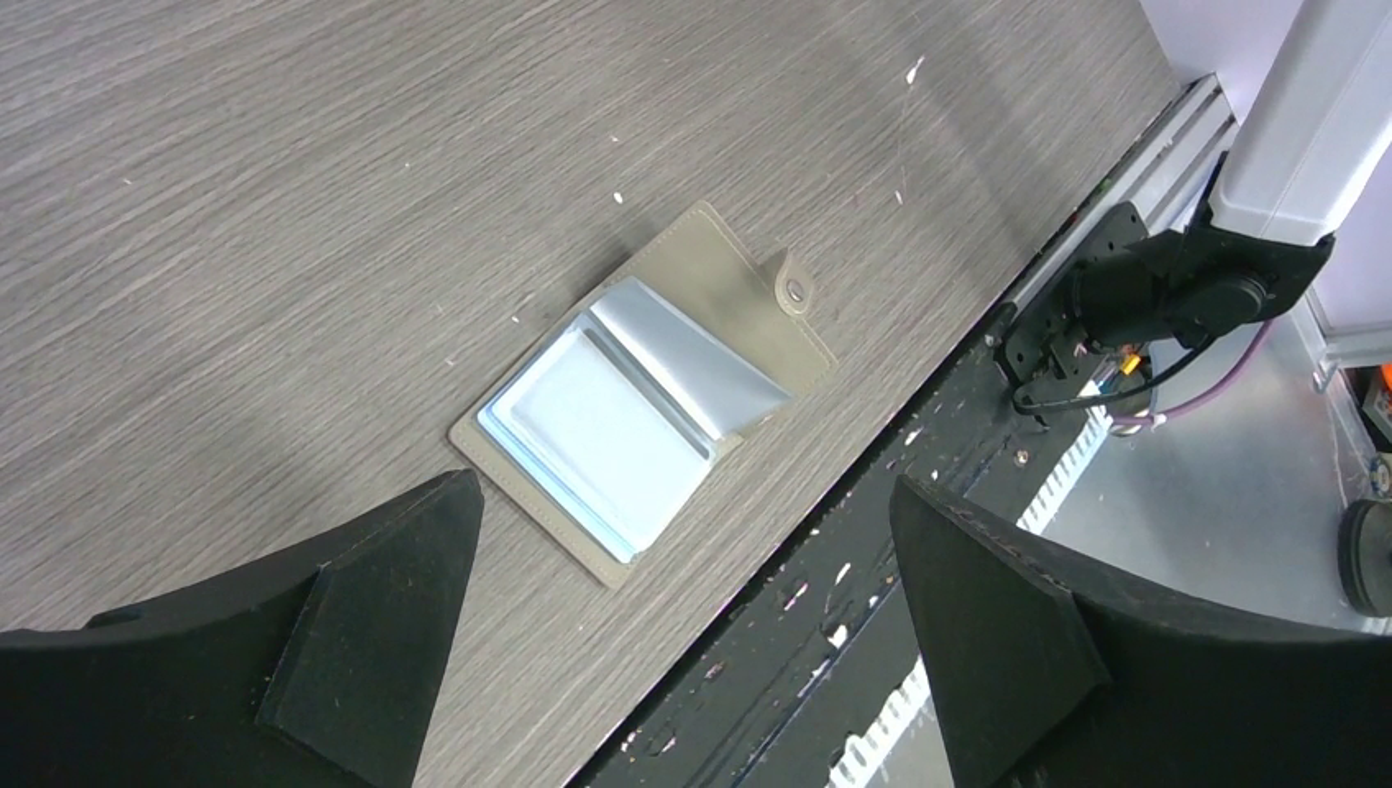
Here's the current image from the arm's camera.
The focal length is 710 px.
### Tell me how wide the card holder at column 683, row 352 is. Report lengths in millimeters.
103 millimeters.

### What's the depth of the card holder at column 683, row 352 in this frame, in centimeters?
31.8 centimeters.

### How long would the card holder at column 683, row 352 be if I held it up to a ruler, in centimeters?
15.8 centimeters.

